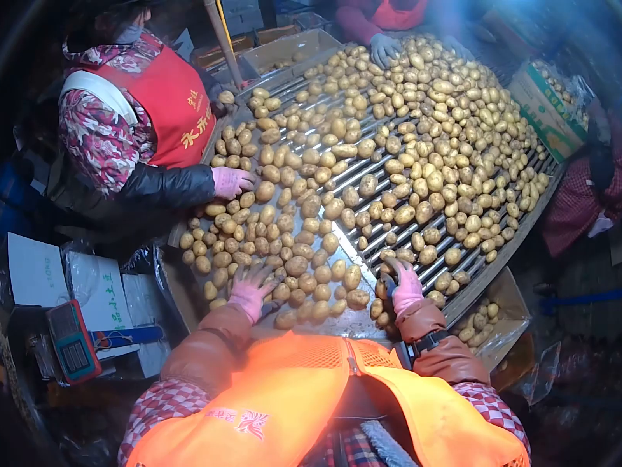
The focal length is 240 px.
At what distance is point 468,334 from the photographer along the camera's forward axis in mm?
620

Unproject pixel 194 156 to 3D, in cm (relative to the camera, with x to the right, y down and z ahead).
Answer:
(-34.5, -22.1, 62.0)

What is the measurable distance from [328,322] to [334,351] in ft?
0.960

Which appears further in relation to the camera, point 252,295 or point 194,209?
point 194,209

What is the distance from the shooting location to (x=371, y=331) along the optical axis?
0.581 meters

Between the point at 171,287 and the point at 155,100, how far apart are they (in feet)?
1.874

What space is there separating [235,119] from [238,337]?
2.295 ft

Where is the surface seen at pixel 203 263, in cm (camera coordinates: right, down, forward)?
(-29.6, 8.2, 61.0)

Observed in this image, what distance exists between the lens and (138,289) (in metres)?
0.844

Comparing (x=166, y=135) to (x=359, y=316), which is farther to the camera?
(x=359, y=316)

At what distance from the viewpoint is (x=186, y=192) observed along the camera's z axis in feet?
1.712

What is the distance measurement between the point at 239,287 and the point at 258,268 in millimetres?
70

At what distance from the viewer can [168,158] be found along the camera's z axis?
536 millimetres

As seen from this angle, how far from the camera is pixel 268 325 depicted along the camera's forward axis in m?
0.609

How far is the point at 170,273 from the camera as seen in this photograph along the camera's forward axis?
0.727 m

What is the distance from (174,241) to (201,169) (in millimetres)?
243

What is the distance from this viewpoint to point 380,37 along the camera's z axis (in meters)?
0.631

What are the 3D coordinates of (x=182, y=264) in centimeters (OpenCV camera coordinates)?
(-48.9, 12.1, 80.6)

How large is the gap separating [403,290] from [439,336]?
0.137 meters

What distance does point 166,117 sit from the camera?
1.462 ft
